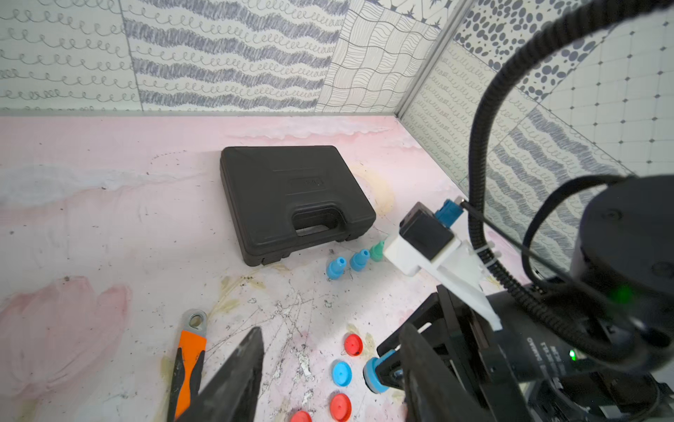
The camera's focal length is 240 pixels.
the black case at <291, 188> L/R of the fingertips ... Left.
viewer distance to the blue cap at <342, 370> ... 12.4 inches.
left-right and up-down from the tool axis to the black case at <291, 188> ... Left by 2.6 inches, down by 2.5 inches.
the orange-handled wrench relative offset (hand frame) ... Left by 6.0 inches, down by 6.7 inches, forward by 3.5 inches.
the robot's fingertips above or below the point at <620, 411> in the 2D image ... Above.
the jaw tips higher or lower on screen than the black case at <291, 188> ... Lower.
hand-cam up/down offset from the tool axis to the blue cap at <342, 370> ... Down by 9.4 inches.
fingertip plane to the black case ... 11.6 inches.
